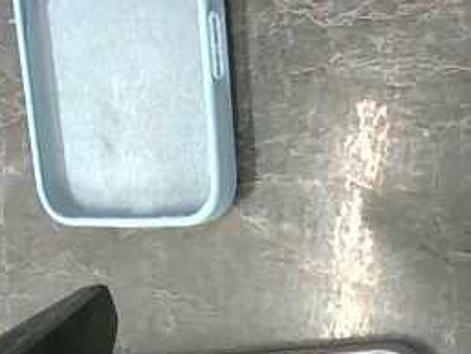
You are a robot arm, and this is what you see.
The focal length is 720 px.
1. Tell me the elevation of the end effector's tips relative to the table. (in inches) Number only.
2.4
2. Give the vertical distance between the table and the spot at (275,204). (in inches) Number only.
0.0
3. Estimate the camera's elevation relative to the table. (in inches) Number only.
7.6
